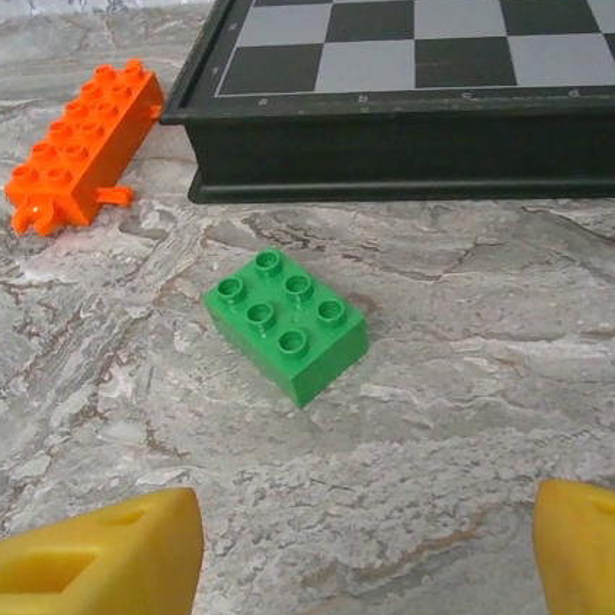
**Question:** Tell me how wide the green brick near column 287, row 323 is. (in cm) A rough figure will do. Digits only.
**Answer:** 3

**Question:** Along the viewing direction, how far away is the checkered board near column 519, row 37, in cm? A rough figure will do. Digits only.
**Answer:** 24

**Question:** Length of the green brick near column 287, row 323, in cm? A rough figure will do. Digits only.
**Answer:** 5

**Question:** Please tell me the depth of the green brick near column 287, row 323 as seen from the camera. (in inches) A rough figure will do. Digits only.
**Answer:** 7

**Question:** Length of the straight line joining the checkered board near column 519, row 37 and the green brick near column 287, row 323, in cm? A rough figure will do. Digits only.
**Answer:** 16

